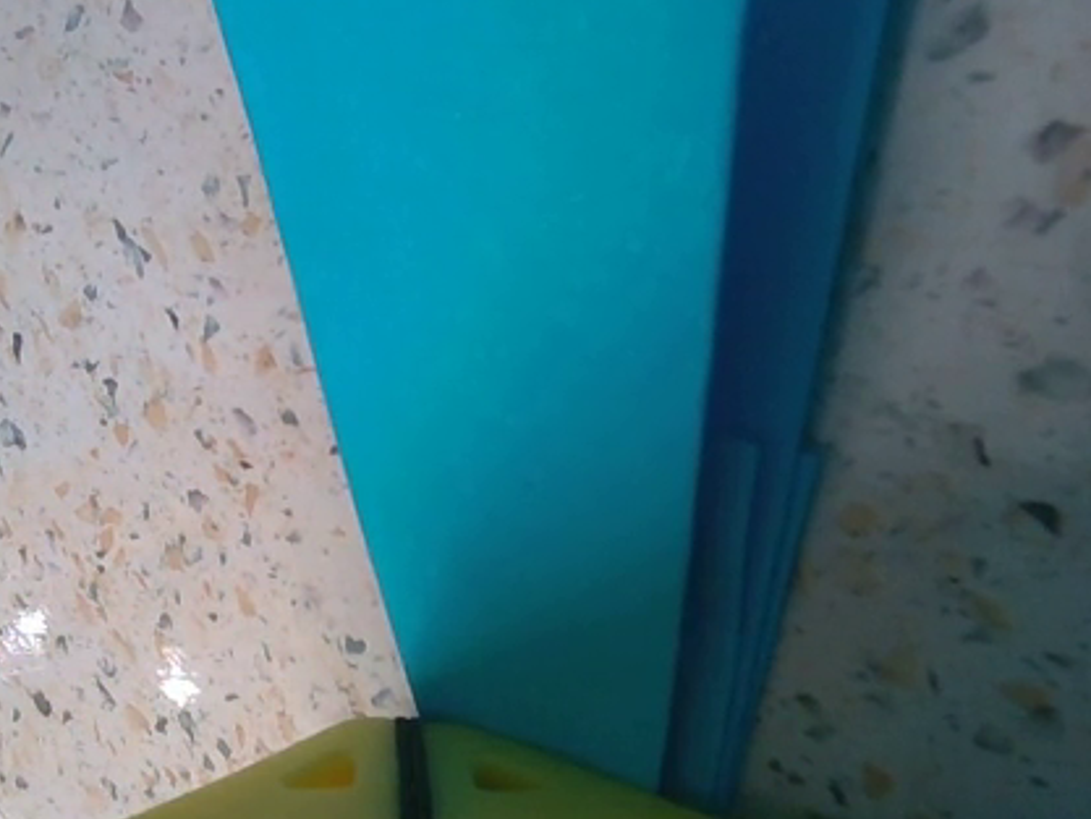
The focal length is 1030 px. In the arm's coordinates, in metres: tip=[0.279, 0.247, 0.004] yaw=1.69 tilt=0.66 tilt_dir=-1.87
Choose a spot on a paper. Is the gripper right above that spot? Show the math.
Paper: pixel (529, 226)
Going straight down, the gripper lands at: (429, 767)
Gap right in the picture ≈ 0.012 m
Gap up in the picture ≈ 0.050 m
Picture right, in the arm's axes = (cos(yaw), sin(yaw)) = (cos(1.69), sin(1.69)) = (-0.119, 0.993)
Picture up, in the arm's axes = (-sin(yaw), cos(yaw)) = (-0.993, -0.119)
Move = gap right * picture right + gap up * picture up = 0.012 * (-0.119, 0.993) + 0.050 * (-0.993, -0.119) = (-0.051, 0.006) m
New position = tip + move = (0.279, 0.247) + (-0.051, 0.006) = (0.228, 0.253) m
Length of the move = sqrt((-0.051)^2 + 0.006^2) = 0.051 m
Lined up (within 0.02 m)? 0.051 >= 0.02, so no
